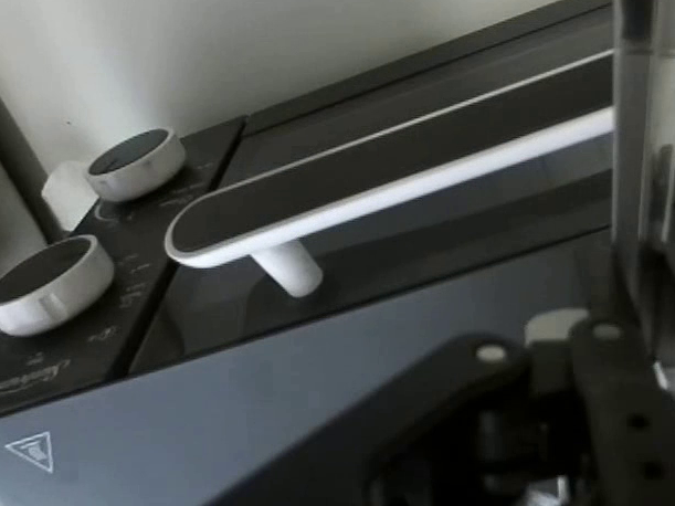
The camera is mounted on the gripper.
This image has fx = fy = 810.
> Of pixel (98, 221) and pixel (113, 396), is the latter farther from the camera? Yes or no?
no
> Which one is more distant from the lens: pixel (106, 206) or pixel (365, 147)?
pixel (106, 206)
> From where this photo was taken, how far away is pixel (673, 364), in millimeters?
143 millimetres
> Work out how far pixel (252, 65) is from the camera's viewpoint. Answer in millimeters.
425 millimetres
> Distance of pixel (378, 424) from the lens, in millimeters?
106 millimetres
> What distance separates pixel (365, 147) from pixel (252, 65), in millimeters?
221 millimetres
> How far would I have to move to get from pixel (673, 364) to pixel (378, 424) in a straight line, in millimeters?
67 millimetres
